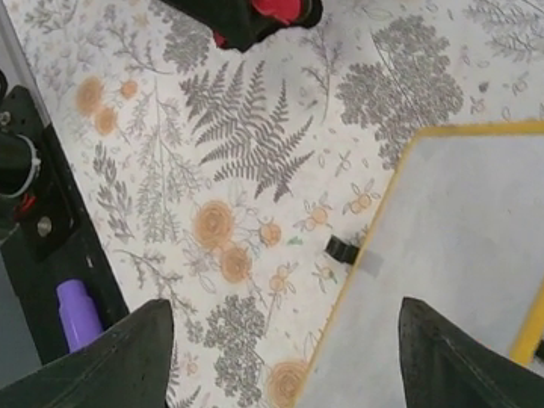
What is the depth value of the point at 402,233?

about 0.333m

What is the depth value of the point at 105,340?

about 0.111m

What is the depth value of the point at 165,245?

about 0.516m

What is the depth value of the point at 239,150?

about 0.492m

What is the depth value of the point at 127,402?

about 0.100m

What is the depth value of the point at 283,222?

about 0.456m

